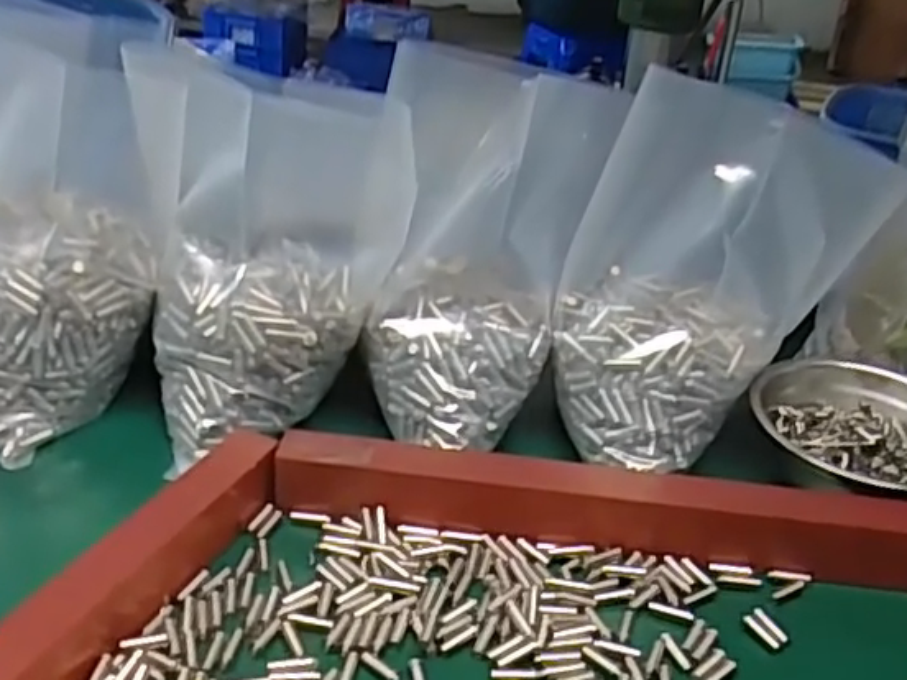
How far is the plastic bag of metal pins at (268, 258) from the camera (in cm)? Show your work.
Opposite edges: (132, 41), (180, 475)
Actual size ≈ 24.7 cm
Size in the image = sqrt((180 - 132)^2 + (475 - 41)^2) = 437 px
Focal length ≈ 940 px
Distance = focal length * actual size / size in the image = 940 * 24.7 / 437 = 53.1 cm
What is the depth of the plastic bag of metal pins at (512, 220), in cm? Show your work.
Opposite edges: (517, 61), (414, 443)
Actual size ≈ 22.2 cm
Size in the image = sqrt((517 - 414)^2 + (443 - 61)^2) = 396 px
Distance = focal length * actual size / size in the image = 940 * 22.2 / 396 = 52.7 cm
